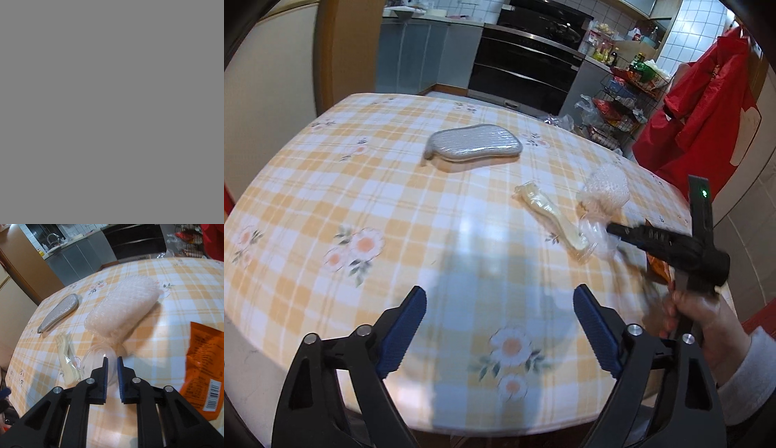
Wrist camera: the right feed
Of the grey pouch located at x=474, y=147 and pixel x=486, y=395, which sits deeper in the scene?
The grey pouch located at x=474, y=147.
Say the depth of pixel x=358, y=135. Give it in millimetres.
Approx. 287 mm.
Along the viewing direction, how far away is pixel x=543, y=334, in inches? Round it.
Approx. 7 in.
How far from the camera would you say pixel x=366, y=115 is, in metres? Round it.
Approx. 0.33 m.
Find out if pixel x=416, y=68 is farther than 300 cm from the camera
No.
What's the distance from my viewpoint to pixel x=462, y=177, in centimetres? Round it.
Approx. 28 cm.
